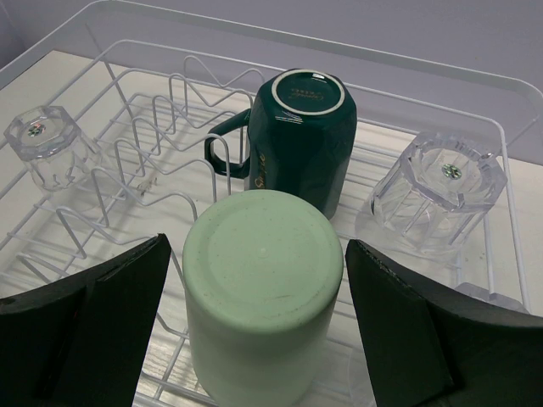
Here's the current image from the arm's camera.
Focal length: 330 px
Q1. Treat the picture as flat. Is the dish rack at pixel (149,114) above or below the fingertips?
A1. Above

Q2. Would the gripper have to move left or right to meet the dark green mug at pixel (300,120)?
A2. right

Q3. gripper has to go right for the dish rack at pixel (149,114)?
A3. No

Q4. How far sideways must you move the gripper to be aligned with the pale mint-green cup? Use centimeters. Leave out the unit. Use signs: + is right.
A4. 0.4

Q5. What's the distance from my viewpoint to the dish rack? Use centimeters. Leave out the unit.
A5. 39.5

